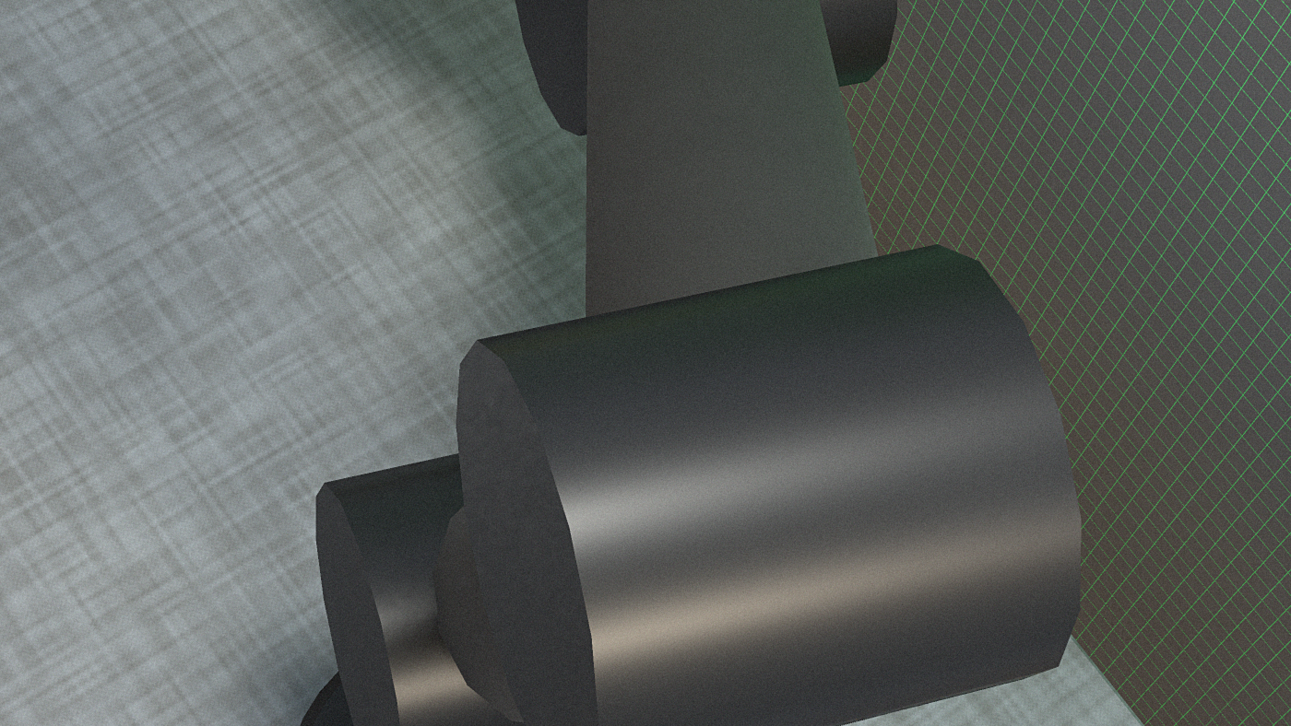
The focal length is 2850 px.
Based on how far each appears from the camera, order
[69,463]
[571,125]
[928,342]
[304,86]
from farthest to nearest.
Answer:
[304,86], [69,463], [571,125], [928,342]

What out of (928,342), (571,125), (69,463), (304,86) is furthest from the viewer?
(304,86)

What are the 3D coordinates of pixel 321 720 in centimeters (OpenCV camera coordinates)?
(-9.6, 10.6, 84.6)

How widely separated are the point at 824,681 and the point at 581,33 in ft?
1.100

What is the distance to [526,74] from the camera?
1000mm

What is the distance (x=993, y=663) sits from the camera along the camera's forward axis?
506 mm

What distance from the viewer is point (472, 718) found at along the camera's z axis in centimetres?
67.3

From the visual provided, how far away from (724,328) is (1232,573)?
0.523 m

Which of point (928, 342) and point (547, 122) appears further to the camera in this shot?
point (547, 122)

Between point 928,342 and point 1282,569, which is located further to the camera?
point 1282,569

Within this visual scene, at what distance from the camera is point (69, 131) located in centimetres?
96.1

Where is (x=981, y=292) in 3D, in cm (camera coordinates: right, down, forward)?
(6.0, -1.3, 50.5)

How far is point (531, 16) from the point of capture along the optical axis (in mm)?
834

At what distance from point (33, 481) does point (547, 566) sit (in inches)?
17.73

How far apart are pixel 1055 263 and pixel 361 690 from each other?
1.168ft

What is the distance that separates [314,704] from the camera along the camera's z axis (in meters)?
0.851

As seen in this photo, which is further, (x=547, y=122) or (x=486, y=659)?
(x=547, y=122)

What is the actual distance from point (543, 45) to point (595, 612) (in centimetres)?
38.4

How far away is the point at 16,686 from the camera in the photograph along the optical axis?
2.860 feet

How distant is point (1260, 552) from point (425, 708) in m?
0.388

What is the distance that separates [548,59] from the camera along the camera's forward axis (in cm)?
82.6

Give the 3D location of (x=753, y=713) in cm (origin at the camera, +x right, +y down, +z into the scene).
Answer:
(1.9, 6.0, 49.0)

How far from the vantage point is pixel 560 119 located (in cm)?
82.7
